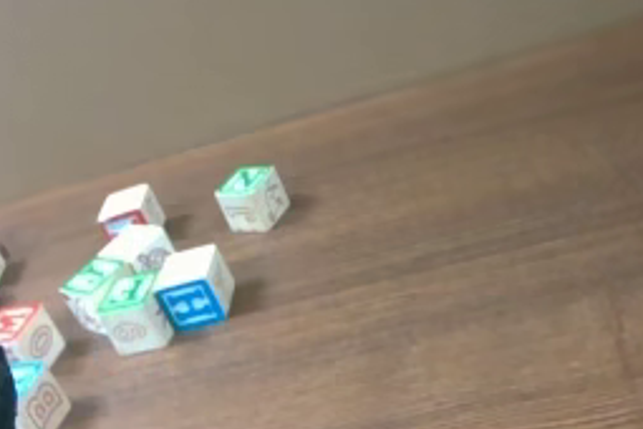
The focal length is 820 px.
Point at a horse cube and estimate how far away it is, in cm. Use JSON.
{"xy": [250, 195], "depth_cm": 49.8}
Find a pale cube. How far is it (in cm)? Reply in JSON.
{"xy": [44, 402], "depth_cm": 39.4}
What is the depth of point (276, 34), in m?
0.618
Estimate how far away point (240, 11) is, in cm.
60.9
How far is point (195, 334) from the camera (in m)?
0.435
